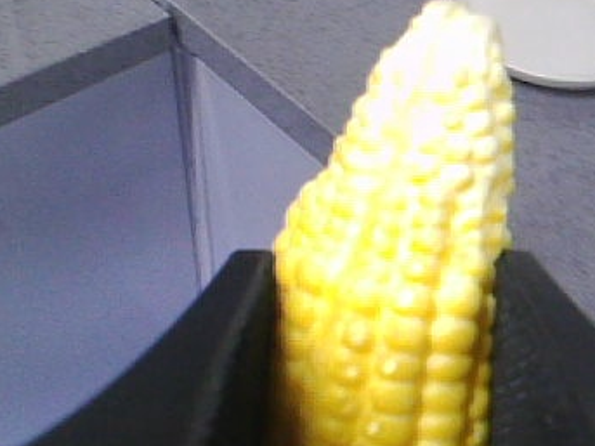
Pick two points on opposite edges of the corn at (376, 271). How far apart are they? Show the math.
True size ≈ 2.8 cm
Endpoints: (275, 268), (495, 275)
Size in pixels = sqrt((495 - 275)^2 + (275 - 268)^2) = 220 px
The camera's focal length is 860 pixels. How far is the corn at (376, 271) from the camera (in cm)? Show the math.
Depth = focal length * true size / size in pixels = 860 * 2.8 / 220 = 10.9 cm
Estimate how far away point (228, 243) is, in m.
0.915
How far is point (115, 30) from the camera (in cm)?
76.1
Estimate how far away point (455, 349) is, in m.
0.089
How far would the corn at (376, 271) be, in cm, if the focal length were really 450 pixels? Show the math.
Depth = focal length * true size / size in pixels = 450 * 2.8 / 220 = 5.7 cm
